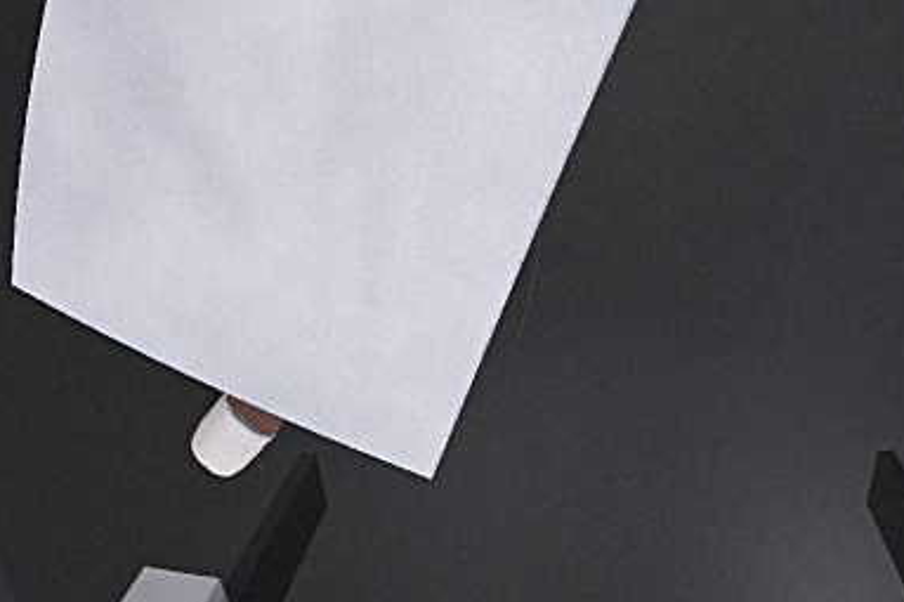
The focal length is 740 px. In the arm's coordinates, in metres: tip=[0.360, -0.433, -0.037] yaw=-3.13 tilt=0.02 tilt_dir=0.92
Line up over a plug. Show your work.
Plug: pixel (232, 435)
Where the gripper would land: (599, 340)
Gap right in the image ≈ -0.100 m
Gap up in the image ≈ -0.024 m
Image right, in the arm's axes = (cos(yaw), sin(yaw)) = (cos(-3.13), sin(-3.13)) = (-1.000, -0.012)
Image up, in the arm's axes = (-sin(yaw), cos(yaw)) = (0.012, -1.000)
Move = gap right × image right + gap up × image up = -0.100 × (-1.000, -0.012) + (-0.024) × (0.012, -1.000) = (0.100, 0.025) m
Goal = tip + move = (0.360, -0.433) + (0.100, 0.025) = (0.460, -0.408) m
Distance to move = √(0.100² + 0.025²) = 0.103 m
Lined up already (within 0.02 m)? 0.103 ≥ 0.02, so no
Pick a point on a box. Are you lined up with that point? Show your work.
Box: pixel (324, 107)
Where the gripper would land: (599, 340)
Gap right in the image ≈ -0.053 m
Gap up in the image ≈ 0.066 m
Image right, in the arm's axes = (cos(yaw), sin(yaw)) = (cos(-3.13), sin(-3.13)) = (-1.000, -0.012)
Image up, in the arm's axes = (-sin(yaw), cos(yaw)) = (0.012, -1.000)
Move = gap right × image right + gap up × image up = -0.053 × (-1.000, -0.012) + 0.066 × (0.012, -1.000) = (0.054, -0.065) m
Goal = tip + move = (0.360, -0.433) + (0.054, -0.065) = (0.414, -0.498) m
Distance to move = √(0.054² + (-0.065)²) = 0.085 m
Lined up (within 0.02 m)? 0.085 ≥ 0.02, so no
